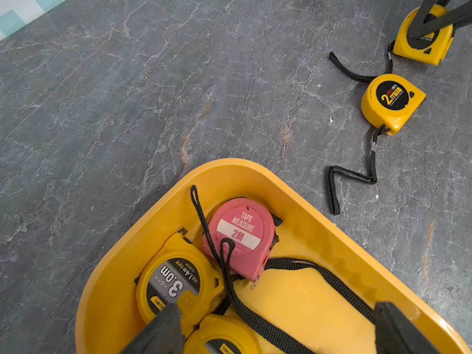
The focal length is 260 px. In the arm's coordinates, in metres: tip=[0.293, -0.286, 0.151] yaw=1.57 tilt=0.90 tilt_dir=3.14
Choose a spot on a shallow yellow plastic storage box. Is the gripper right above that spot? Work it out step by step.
Shallow yellow plastic storage box: at (292, 297)
Where the gripper would land: (275, 308)
Error right in the picture ≈ 0.014 m
Error up in the picture ≈ 0.008 m
Picture right, in the arm's axes = (cos(yaw), sin(yaw)) = (cos(1.57), sin(1.57)) = (0.001, 1.000)
Picture up, in the arm's axes = (-sin(yaw), cos(yaw)) = (-1.000, 0.001)
Move = error right * picture right + error up * picture up = 0.014 * (0.001, 1.000) + 0.008 * (-1.000, 0.001) = (-0.008, 0.014) m
New position = tip + move = (0.293, -0.286) + (-0.008, 0.014) = (0.285, -0.272) m
Length of the move = sqrt((-0.008)^2 + 0.014^2) = 0.016 m
Lined up (within 0.02 m)? 0.016 < 0.02, so yes
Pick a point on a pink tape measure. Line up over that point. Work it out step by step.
Pink tape measure: at (241, 220)
Where the gripper would land: (275, 308)
Error right in the picture ≈ -0.029 m
Error up in the picture ≈ 0.065 m
Picture right, in the arm's axes = (cos(yaw), sin(yaw)) = (cos(1.57), sin(1.57)) = (0.001, 1.000)
Picture up, in the arm's axes = (-sin(yaw), cos(yaw)) = (-1.000, 0.001)
Move = error right * picture right + error up * picture up = -0.029 * (0.001, 1.000) + 0.065 * (-1.000, 0.001) = (-0.065, -0.029) m
New position = tip + move = (0.293, -0.286) + (-0.065, -0.029) = (0.228, -0.315) m
Length of the move = sqrt((-0.065)^2 + (-0.029)^2) = 0.071 m
Lined up before moving (within 0.02 m)? 0.071 >= 0.02, so no
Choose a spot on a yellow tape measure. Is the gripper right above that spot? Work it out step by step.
Yellow tape measure: at (180, 278)
Where the gripper would land: (275, 308)
Error right in the picture ≈ -0.073 m
Error up in the picture ≈ 0.021 m
Picture right, in the arm's axes = (cos(yaw), sin(yaw)) = (cos(1.57), sin(1.57)) = (0.001, 1.000)
Picture up, in the arm's axes = (-sin(yaw), cos(yaw)) = (-1.000, 0.001)
Move = error right * picture right + error up * picture up = -0.073 * (0.001, 1.000) + 0.021 * (-1.000, 0.001) = (-0.021, -0.073) m
New position = tip + move = (0.293, -0.286) + (-0.021, -0.073) = (0.272, -0.359) m
Length of the move = sqrt((-0.021)^2 + (-0.073)^2) = 0.076 m
Lined up (within 0.02 m)? 0.076 >= 0.02, so no
